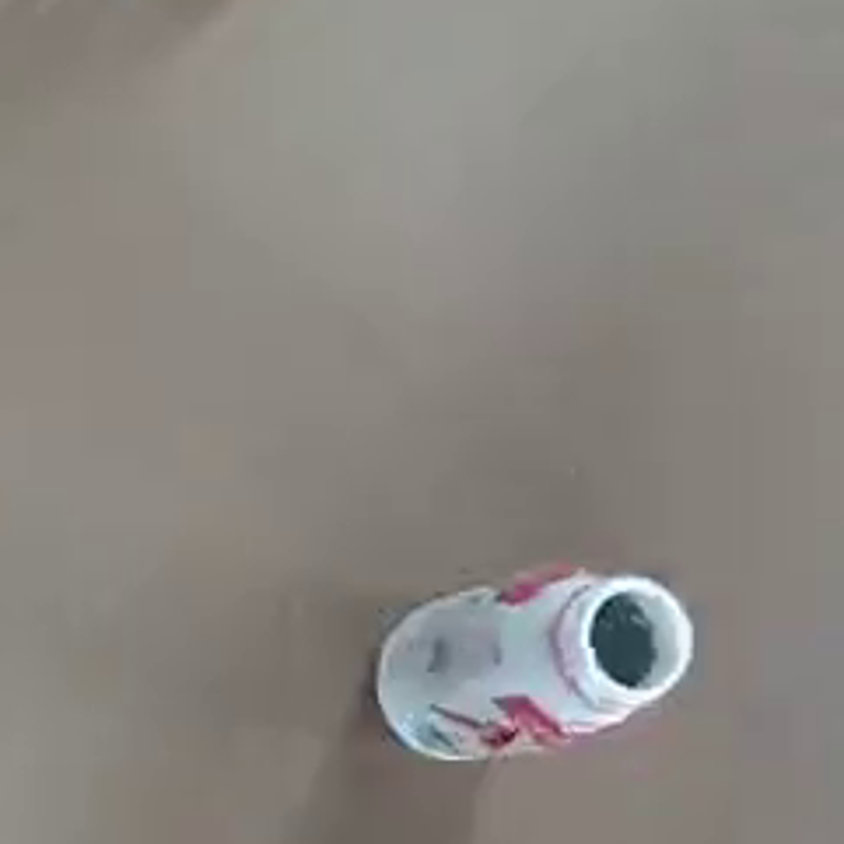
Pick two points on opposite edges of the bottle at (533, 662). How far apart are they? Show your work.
True size: about 5.7 cm
Endpoints: (515, 581), (553, 748)
Size in the image = sqrt((553 - 515)^2 + (748 - 581)^2) = 171 px
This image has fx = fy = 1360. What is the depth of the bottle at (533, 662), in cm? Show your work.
Distance from the camera = focal length * true size / size in the image = 1360 * 5.7 / 171 = 45.3 cm
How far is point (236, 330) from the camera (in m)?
0.58
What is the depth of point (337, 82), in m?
0.61
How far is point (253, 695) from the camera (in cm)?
55.9
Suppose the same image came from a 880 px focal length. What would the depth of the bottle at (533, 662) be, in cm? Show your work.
Distance from the camera = focal length * true size / size in the image = 880 * 5.7 / 171 = 29.3 cm
